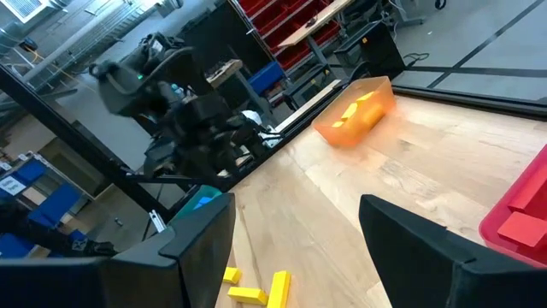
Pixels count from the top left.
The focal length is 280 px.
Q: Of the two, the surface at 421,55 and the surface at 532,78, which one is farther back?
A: surface at 421,55
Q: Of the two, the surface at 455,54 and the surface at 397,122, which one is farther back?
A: surface at 455,54
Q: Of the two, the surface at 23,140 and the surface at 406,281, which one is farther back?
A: surface at 23,140
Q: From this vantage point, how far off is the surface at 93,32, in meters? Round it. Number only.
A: 4.2
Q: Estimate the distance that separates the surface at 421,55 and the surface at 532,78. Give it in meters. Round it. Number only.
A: 1.2
